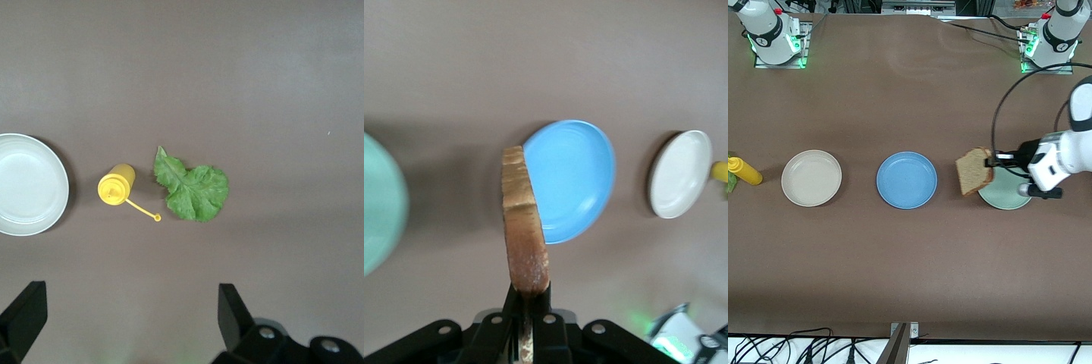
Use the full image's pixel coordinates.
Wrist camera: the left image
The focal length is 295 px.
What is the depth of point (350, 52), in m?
0.52
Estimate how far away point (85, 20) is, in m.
0.51
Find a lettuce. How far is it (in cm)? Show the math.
Position in the image: (193, 189)
Edge pixels: (155, 177), (223, 202)
Size in the image = √((223 − 155)² + (202 − 177)²) = 72 px
Actual size ≈ 14.1 cm
Distance = focal length × actual size / size in the image = 295 × 14.1 / 72 = 57.8 cm
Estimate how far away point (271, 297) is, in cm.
62.2
